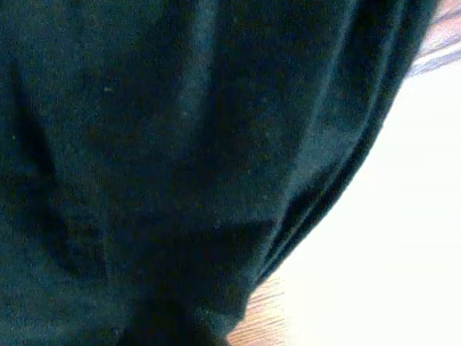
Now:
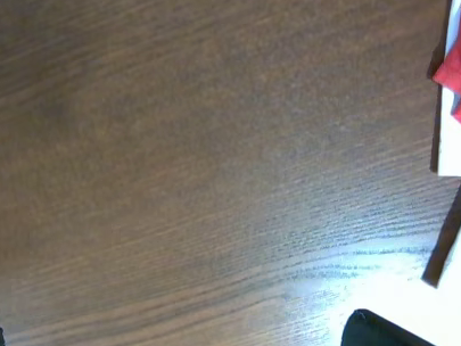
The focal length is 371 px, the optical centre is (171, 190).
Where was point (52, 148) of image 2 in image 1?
out of view
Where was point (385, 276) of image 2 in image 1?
out of view
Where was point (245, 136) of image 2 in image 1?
out of view
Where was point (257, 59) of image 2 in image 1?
out of view
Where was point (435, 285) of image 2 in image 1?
out of view
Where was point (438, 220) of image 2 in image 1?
out of view
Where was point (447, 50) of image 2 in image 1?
out of view
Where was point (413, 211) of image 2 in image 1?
out of view
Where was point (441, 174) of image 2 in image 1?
out of view
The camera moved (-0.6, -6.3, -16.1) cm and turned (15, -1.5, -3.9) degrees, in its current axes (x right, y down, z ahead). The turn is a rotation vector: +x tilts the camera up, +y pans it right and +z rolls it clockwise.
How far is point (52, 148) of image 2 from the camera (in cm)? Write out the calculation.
Same point in image 1: out of view, so can't triangulate
Estimated depth ≈ 23.7 cm
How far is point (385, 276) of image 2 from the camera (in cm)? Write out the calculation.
Same point in image 1: out of view, so can't triangulate
Estimated depth ≈ 23.9 cm
